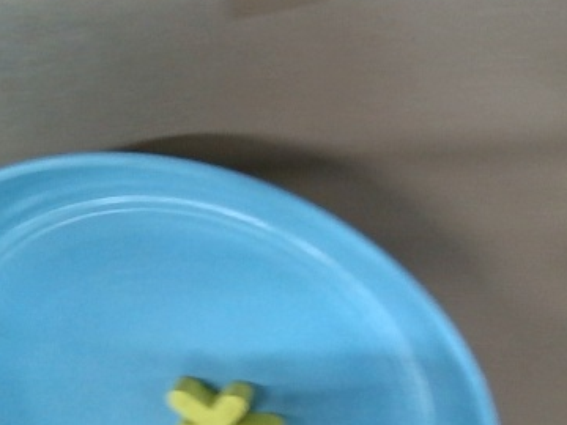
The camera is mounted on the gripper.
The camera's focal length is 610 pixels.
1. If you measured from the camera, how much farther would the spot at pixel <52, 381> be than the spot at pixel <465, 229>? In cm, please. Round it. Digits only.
3
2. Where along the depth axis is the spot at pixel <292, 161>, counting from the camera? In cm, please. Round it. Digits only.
16
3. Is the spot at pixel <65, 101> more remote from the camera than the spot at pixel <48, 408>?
no
